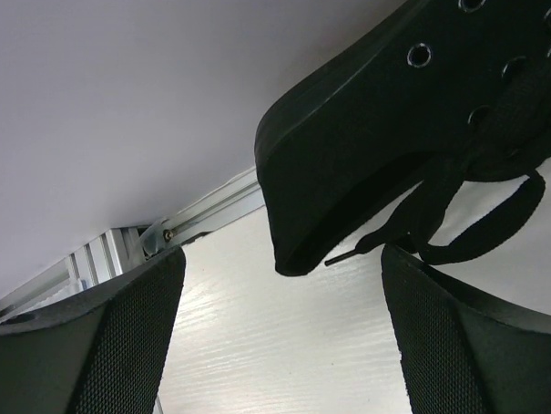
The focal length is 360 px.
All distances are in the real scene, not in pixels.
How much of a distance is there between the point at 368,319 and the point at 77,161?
196mm

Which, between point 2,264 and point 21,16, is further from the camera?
point 2,264

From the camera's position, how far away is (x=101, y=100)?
0.169m

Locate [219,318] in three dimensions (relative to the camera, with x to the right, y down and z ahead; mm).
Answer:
(-43, 85, 271)

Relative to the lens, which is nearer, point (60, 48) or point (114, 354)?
point (114, 354)

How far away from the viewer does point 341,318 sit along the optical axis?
217mm

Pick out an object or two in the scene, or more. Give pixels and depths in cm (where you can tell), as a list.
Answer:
- black shoe (397,124)
- worktop (261,353): 25.0 cm

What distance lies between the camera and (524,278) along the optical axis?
166mm

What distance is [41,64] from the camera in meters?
0.137

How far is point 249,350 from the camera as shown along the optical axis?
256 millimetres

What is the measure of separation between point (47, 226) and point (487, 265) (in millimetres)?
317

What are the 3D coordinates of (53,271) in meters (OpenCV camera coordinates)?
(-0.250, 0.072, 0.404)

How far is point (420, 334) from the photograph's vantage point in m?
0.104

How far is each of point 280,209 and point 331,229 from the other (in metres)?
0.025

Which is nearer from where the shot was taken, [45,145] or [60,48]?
[60,48]

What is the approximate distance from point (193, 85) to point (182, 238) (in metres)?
0.201

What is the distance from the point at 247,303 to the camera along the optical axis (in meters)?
0.257

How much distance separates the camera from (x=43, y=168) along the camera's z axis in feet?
0.683
